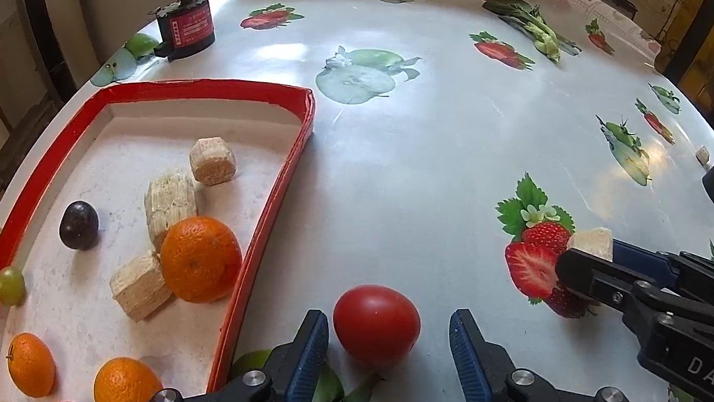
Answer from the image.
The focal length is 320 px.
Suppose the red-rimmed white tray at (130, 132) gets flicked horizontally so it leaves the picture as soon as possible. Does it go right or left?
left
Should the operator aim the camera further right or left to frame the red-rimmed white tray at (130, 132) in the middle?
left
